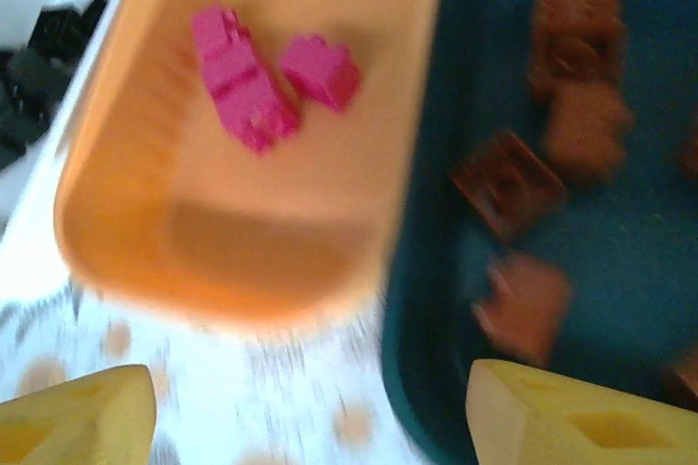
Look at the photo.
Expressed in the hand's own frame, the displacement to the pink lego at pixel (322, 71) is 0.8 cm right, 2.7 cm up and 16.6 cm forward.
